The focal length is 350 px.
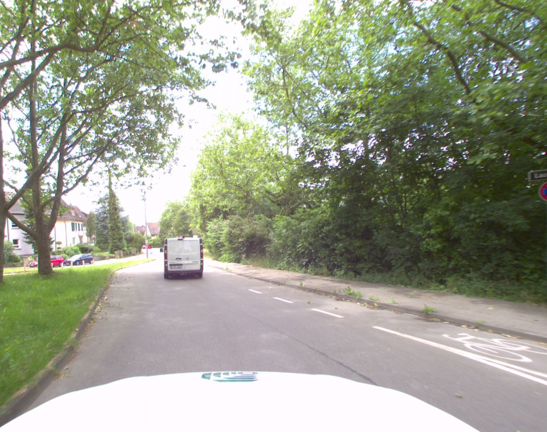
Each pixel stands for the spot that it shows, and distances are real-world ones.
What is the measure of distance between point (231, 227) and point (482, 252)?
19.2m

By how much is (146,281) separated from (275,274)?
5790 millimetres

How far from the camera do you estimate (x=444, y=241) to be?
1101cm

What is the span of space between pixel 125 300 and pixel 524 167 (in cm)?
1070

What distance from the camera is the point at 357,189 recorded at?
14.2 meters

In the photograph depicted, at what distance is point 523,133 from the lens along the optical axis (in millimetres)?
9012

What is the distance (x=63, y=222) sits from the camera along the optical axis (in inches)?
2337

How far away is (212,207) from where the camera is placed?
116 feet

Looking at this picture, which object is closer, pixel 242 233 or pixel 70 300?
pixel 70 300

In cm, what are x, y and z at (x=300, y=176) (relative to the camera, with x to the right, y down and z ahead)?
(93, -149, 1395)

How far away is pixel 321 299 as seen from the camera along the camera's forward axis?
374 inches

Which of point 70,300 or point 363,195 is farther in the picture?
point 363,195

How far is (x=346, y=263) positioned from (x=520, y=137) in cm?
650

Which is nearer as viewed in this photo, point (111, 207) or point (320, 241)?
point (320, 241)

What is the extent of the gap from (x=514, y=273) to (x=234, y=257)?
1879 cm

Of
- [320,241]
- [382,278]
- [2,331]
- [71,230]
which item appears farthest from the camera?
[71,230]

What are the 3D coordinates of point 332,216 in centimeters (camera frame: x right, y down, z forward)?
(221, 4, 1434)

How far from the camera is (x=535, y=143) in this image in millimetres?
10105

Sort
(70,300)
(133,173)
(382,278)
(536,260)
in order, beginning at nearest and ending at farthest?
1. (70,300)
2. (536,260)
3. (382,278)
4. (133,173)

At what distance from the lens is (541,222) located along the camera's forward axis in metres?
8.77

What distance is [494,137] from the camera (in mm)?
9046

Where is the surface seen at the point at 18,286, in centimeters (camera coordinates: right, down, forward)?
(-856, 232, 1049)

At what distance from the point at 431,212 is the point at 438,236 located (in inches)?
42.0
